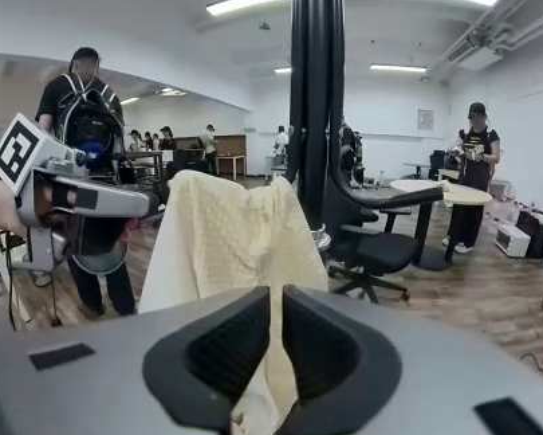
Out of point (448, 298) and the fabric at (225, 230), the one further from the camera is point (448, 298).
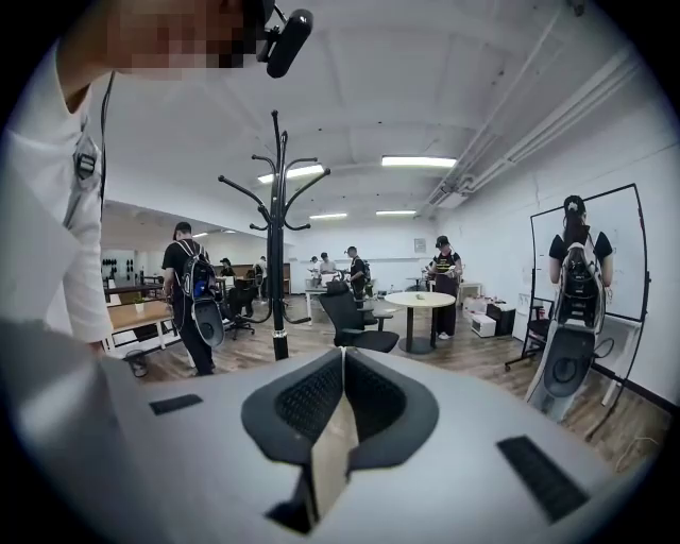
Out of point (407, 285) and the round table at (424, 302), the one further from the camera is point (407, 285).
